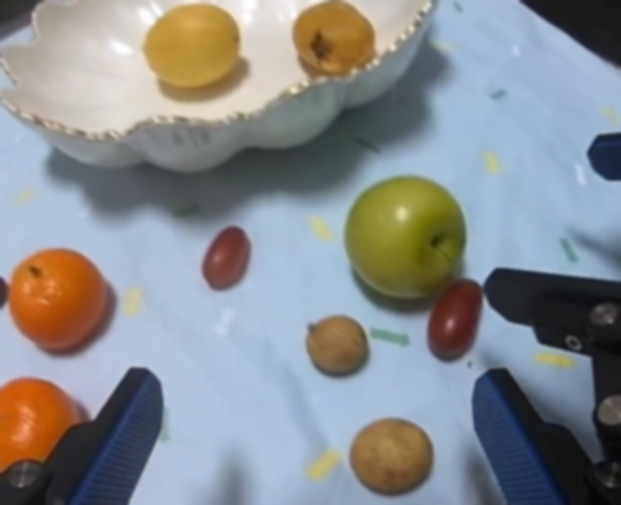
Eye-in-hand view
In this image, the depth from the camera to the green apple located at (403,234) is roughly 17.4 cm.
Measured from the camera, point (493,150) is 24.5 cm away.
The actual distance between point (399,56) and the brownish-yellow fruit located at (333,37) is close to 5.9 cm.
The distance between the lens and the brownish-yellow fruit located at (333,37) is 25.8 cm.
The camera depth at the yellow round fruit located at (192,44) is 26.2 cm.
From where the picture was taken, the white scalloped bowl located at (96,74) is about 31.6 cm away.
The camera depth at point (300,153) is 26.0 cm.
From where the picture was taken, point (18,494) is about 6.6 cm away.
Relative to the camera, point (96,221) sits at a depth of 25.1 cm.
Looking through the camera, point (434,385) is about 17.7 cm away.
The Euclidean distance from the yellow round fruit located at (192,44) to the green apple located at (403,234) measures 17.5 cm.
